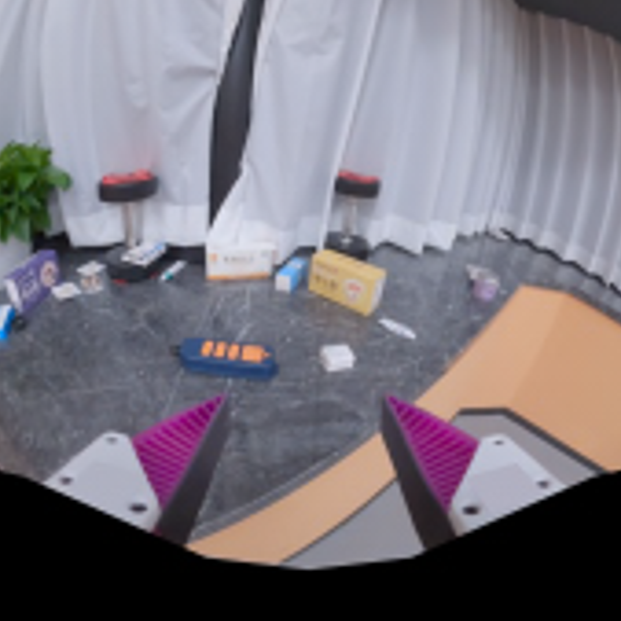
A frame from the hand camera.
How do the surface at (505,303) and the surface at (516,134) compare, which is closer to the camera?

the surface at (505,303)

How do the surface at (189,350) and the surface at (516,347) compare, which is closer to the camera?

the surface at (189,350)

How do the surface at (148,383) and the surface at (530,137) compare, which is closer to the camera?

the surface at (148,383)

